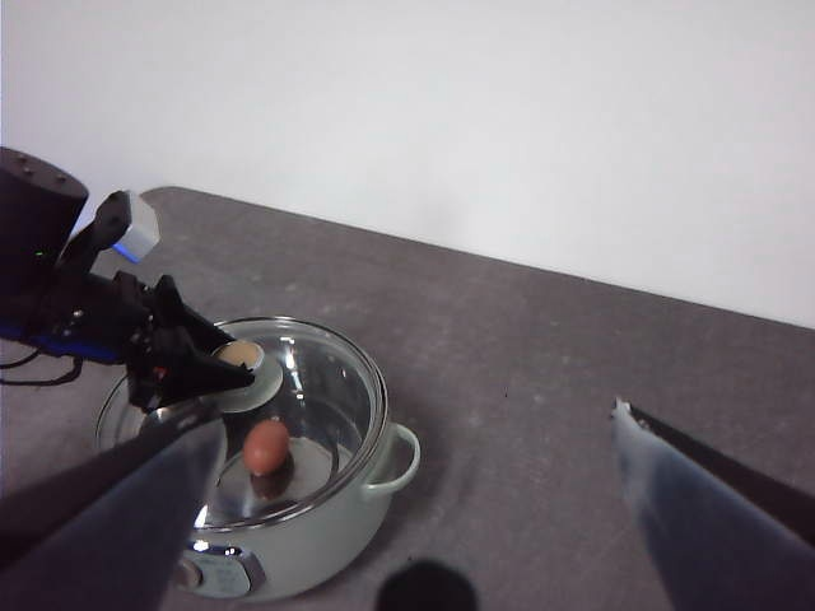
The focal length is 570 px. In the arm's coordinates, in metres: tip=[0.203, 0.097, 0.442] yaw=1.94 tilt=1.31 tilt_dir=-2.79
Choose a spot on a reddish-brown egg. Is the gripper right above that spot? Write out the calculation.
Reddish-brown egg: pixel (265, 446)
Spot straight below the gripper: below the picture
Gap right in the picture ≈ -0.122 m
Gap up in the picture ≈ 0.265 m
Picture right, in the arm's axes = (cos(yaw), sin(yaw)) = (cos(1.94), sin(1.94)) = (-0.361, 0.933)
Picture up, in the arm's axes = (-sin(yaw), cos(yaw)) = (-0.933, -0.361)
Move = gap right * picture right + gap up * picture up = -0.122 * (-0.361, 0.933) + 0.265 * (-0.933, -0.361) = (-0.203, -0.209) m
Goal = tip + move = (0.203, 0.097) + (-0.203, -0.209) = (0.000, -0.112) m
Distance to move = sqrt((-0.203)^2 + (-0.209)^2) = 0.291 m
Lined up (within 0.02 m)? 0.291 >= 0.02, so no
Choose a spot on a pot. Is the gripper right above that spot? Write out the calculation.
Pot: pixel (320, 536)
Spot straight below the gripper: below the picture
Gap right in the picture ≈ -0.057 m
Gap up in the picture ≈ 0.171 m
Picture right, in the arm's axes = (cos(yaw), sin(yaw)) = (cos(1.94), sin(1.94)) = (-0.361, 0.933)
Picture up, in the arm's axes = (-sin(yaw), cos(yaw)) = (-0.933, -0.361)
Move = gap right * picture right + gap up * picture up = -0.057 * (-0.361, 0.933) + 0.171 * (-0.933, -0.361) = (-0.139, -0.115) m
Goal = tip + move = (0.203, 0.097) + (-0.139, -0.115) = (0.064, -0.018) m
Distance to move = sqrt((-0.139)^2 + (-0.115)^2) = 0.180 m
Lined up (within 0.02 m)? 0.180 >= 0.02, so no
